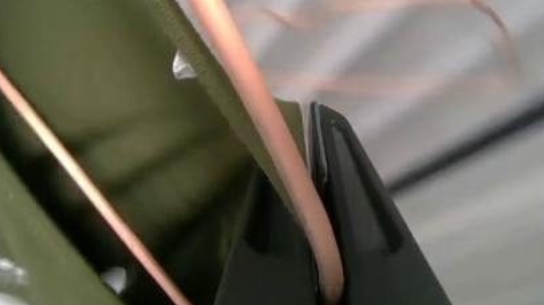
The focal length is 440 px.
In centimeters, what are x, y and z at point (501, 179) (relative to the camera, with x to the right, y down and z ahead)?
(55.6, 6.5, 105.8)

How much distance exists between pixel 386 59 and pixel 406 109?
0.441 feet

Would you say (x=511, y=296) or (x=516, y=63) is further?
(x=511, y=296)

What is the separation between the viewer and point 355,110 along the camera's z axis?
44.55 inches

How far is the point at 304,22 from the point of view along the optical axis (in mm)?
1096

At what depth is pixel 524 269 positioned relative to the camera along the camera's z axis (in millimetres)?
1133

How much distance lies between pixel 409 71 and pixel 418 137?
0.190 m

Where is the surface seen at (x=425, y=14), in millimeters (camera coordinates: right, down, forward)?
(326, -295, 912)

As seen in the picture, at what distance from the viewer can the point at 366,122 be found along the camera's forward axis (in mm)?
1127

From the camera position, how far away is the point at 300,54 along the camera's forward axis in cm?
116.7

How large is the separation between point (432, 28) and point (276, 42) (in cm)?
41.9

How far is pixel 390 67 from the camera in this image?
102.6cm

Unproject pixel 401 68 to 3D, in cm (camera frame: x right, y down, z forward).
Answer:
(30.3, -19.7, 101.4)

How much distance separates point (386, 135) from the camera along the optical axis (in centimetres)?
114.9

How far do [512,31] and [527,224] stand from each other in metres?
0.483

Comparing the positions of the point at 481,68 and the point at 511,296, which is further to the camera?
the point at 511,296

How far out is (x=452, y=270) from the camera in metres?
1.257

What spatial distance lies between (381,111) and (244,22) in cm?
43.6

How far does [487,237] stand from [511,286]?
0.173m

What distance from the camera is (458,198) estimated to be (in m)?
1.137
